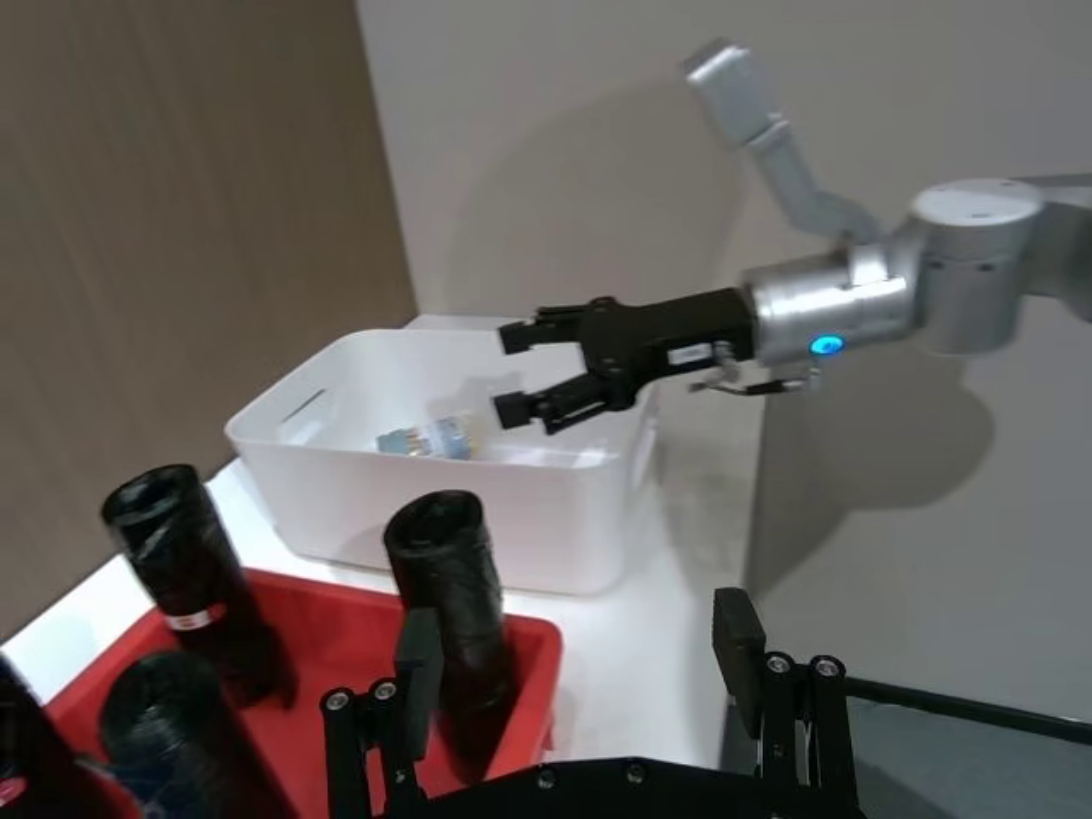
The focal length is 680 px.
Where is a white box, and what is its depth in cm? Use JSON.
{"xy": [555, 493], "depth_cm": 41.2}
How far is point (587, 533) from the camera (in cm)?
42.9
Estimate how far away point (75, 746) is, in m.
0.337
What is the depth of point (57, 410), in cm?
50.1
